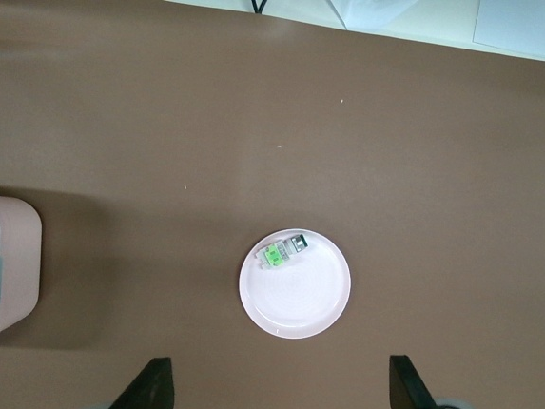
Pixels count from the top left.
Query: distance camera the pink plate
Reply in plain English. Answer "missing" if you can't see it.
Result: The pink plate appears at a camera distance of 62.7 centimetres.
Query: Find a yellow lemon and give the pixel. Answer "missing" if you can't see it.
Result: missing
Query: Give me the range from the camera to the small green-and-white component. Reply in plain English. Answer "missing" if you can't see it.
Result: In this image, the depth of the small green-and-white component is roughly 59.1 centimetres.
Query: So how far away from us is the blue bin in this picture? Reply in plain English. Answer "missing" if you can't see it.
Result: missing
